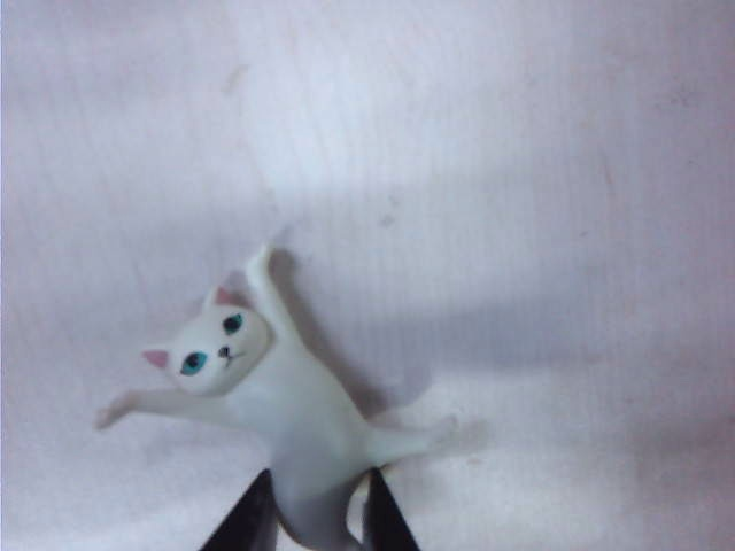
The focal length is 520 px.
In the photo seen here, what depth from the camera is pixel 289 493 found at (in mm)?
110

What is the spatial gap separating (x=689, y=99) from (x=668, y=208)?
0.89 inches

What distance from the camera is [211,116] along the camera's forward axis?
10.6 centimetres

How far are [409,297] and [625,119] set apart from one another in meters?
0.06

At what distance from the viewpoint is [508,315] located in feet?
0.36

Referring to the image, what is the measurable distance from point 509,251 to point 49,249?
0.10m

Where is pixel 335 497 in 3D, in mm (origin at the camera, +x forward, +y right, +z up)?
(111, -8, -47)

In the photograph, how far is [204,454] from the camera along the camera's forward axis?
0.368 ft

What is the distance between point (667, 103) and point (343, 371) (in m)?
0.09

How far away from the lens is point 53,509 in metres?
0.11

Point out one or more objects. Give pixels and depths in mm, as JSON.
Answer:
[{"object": "slim white cat doll", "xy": [270, 402], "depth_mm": 108}]

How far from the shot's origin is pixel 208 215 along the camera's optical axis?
0.354 feet

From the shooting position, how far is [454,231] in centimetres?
10.9

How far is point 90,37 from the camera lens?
10.4 cm

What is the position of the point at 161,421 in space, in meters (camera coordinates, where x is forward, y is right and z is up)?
(0.111, -0.045, -0.031)
